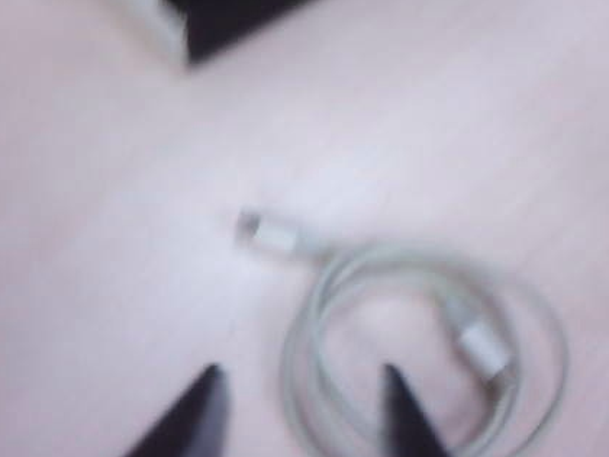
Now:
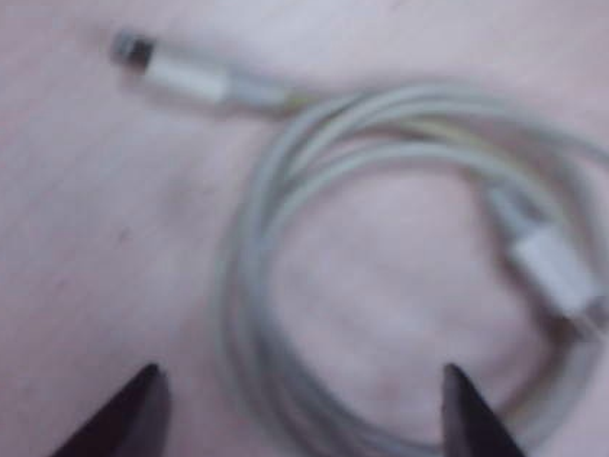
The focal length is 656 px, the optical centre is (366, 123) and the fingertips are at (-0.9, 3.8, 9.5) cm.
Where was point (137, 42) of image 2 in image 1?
[251, 217]
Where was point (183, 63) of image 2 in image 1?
[275, 226]
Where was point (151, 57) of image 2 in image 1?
[258, 225]
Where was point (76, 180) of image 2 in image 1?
[208, 300]
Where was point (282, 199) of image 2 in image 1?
[327, 301]
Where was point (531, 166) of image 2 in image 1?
[470, 289]
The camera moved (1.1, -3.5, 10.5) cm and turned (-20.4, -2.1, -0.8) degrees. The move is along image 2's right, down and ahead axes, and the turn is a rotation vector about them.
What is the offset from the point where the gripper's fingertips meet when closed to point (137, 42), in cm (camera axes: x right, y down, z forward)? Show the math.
Same point in image 1: (251, 217)
Lens distortion: small
Without the rotation = (251, 217) rotated by (20.4, 2.1, 0.8) degrees = (275, -21)
Disparity in x = 275 - 137 = 138 px
Pixels from centre = 275 - 366 = -91 px
Depth = (focal length × move right - pixels from centre × move ahead) / disparity = (656 × 1.1 - (-91) × 10.5) / 138 = (721.6 - (-955.5)) / 138 = 1677.1 / 138 = 12.2 cm
Right of the camera = (x - centre x) × depth / focal length = (137 - 366) × 12.2 / 656 = -4.3 cm
Down from the camera = (y - centre y) × depth / focal length = (42 - 123) × 12.2 / 656 = -1.5 cm
From the fingertips = (right, down, depth) - fingertips = (-4.3, -1.5, 12.2) - (-0.9, 3.8, 9.5) = (-3.4, -5.3, 2.7) cm
Between the fingers? no
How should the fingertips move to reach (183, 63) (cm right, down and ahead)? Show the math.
Same point in image 1: (275, 226)
Lens distortion: small
Without the rotation = (275, 226) rotated by (20.4, 2.1, 0.8) degrees = (299, -11)
Disparity in x = 299 - 183 = 116 px
Pixels from centre = 299 - 366 = -67 px
Depth = (focal length × move right - pixels from centre × move ahead) / disparity = (656 × 1.1 - (-67) × 10.5) / 116 = (721.6 - (-703.5)) / 116 = 1425.1 / 116 = 12.3 cm
Right of the camera = (x - centre x) × depth / focal length = (183 - 366) × 12.3 / 656 = -3.4 cm
Down from the camera = (y - centre y) × depth / focal length = (63 - 123) × 12.3 / 656 = -1.1 cm
From the fingertips = (right, down, depth) - fingertips = (-3.4, -1.1, 12.3) - (-0.9, 3.8, 9.5) = (-2.5, -4.9, 2.8) cm
Between the fingers? no
